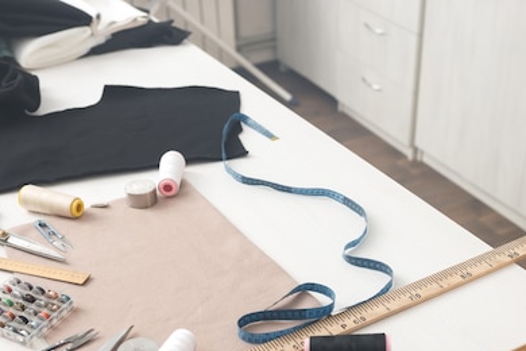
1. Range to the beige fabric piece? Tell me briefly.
The depth is 1.69m.
